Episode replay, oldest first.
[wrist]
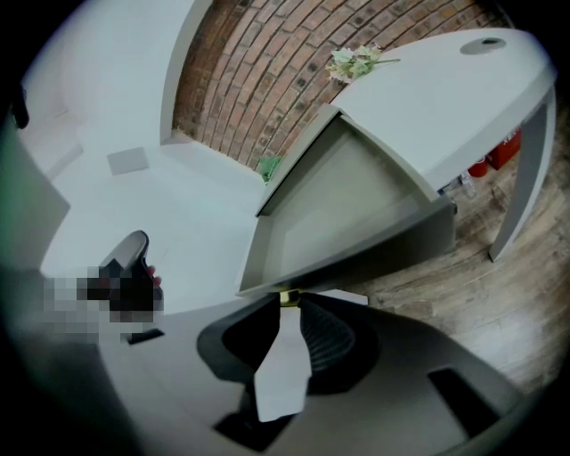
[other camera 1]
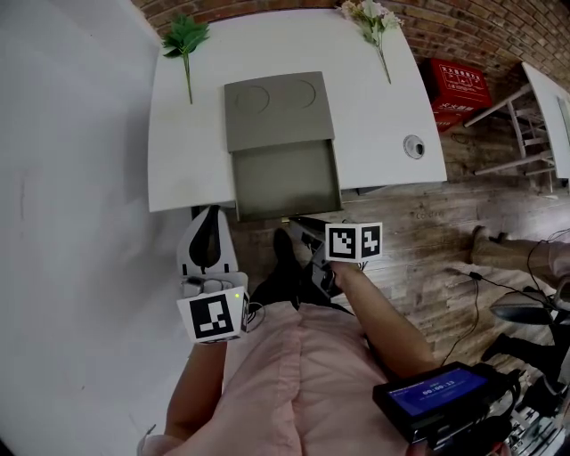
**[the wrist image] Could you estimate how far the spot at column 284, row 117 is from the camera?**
Around 50.3 cm.

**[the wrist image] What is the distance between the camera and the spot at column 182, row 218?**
Around 54.9 cm.

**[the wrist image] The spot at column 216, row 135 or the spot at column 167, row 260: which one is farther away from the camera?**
The spot at column 216, row 135, I'd say.

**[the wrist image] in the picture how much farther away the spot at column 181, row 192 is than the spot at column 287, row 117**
Around 9.4 cm, I think.

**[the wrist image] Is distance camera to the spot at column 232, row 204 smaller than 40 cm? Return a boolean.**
false

